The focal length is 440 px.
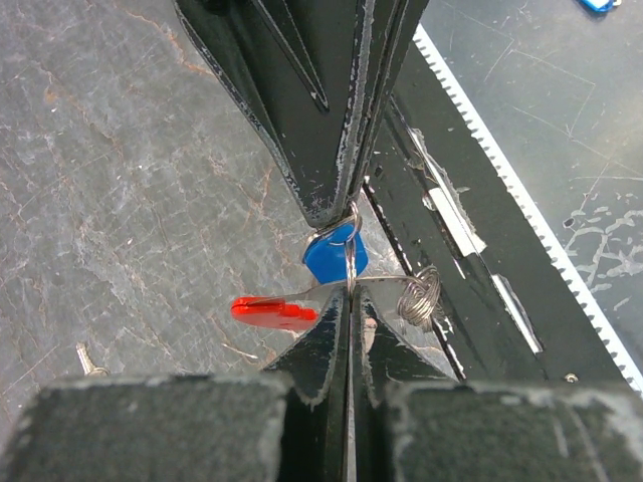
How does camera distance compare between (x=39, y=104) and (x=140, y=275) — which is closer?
(x=140, y=275)

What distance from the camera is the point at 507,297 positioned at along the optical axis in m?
0.353

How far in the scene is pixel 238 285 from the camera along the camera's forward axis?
15.74 inches

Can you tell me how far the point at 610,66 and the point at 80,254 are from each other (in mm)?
546

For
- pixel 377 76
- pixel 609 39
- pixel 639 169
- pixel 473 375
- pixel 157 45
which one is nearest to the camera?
pixel 377 76

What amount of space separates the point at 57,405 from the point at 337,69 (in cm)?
10.2

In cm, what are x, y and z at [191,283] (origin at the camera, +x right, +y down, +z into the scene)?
(-11.8, 3.9, 40.8)

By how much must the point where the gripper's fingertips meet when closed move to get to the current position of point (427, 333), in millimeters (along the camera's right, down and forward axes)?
(79, 59, 210)

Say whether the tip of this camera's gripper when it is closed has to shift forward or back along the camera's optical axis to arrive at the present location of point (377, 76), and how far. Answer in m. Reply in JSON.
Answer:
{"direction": "back", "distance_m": 0.033}

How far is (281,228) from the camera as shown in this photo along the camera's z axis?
0.409m

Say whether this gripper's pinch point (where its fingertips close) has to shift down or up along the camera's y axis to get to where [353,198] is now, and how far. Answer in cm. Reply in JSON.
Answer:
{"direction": "up", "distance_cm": 3.3}

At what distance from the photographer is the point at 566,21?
16.62 inches

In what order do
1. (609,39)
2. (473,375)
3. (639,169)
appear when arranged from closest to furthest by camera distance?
(473,375)
(639,169)
(609,39)

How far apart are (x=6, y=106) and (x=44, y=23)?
115 millimetres

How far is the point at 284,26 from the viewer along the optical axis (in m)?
0.116

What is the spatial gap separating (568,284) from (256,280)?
0.885 ft

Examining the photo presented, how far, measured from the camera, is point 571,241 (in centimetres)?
35.7

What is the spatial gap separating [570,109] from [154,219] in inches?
16.27

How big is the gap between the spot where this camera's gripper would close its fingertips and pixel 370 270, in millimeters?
236

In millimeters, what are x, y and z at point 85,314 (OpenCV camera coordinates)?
(-216, 68, 417)

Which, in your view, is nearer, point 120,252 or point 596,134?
point 596,134

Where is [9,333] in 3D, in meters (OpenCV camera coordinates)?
(-0.288, 0.086, 0.424)

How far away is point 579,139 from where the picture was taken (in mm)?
383

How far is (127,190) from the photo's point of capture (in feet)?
1.475

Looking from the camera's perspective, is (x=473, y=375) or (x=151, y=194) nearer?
(x=473, y=375)

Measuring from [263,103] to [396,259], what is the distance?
27.1cm

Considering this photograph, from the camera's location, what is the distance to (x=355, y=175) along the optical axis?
0.129 meters
